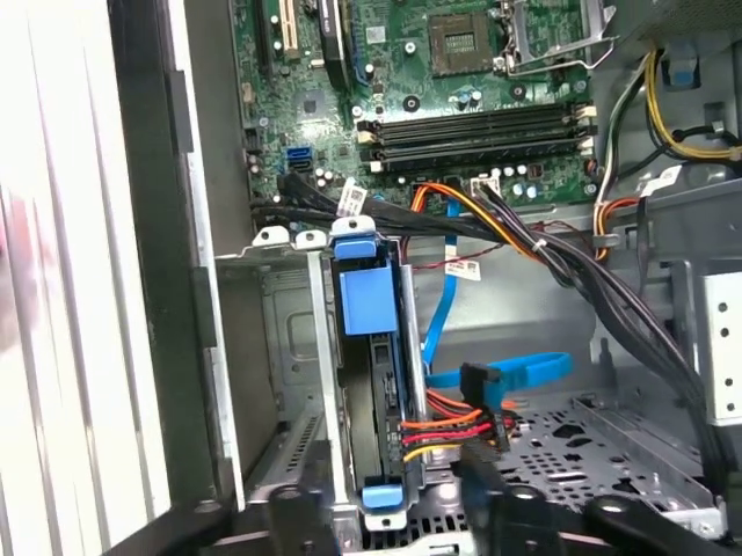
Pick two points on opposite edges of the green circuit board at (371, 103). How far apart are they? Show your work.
Physical span ~ 21.8 cm
Opposite edges: (244, 103), (552, 103)
Span in the image = 552 - 244 = 308 px
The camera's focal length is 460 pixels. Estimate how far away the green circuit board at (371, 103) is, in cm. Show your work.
Depth = focal length * physical span / span in the image = 460 * 21.8 / 308 = 32.6 cm
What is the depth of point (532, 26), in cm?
31.9
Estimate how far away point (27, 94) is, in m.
0.351
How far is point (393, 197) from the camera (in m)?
0.327
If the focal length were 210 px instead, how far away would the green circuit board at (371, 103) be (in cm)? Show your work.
Depth = focal length * physical span / span in the image = 210 * 21.8 / 308 = 14.9 cm
